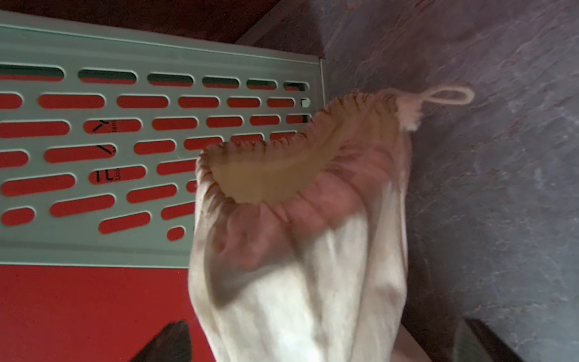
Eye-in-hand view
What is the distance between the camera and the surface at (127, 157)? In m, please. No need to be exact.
It's 0.19 m away.
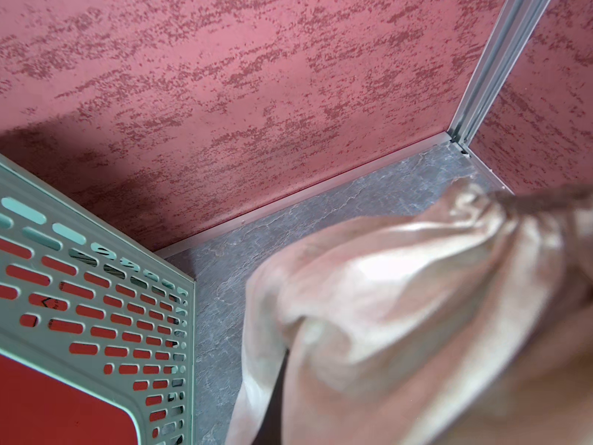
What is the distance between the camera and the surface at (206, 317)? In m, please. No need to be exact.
It's 0.35 m away.
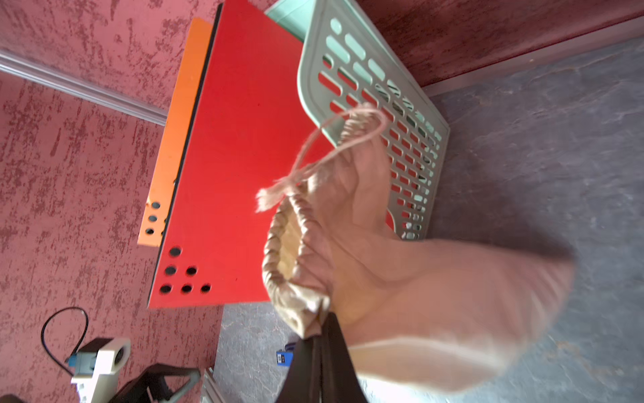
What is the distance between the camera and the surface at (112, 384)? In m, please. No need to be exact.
It's 0.31 m away.
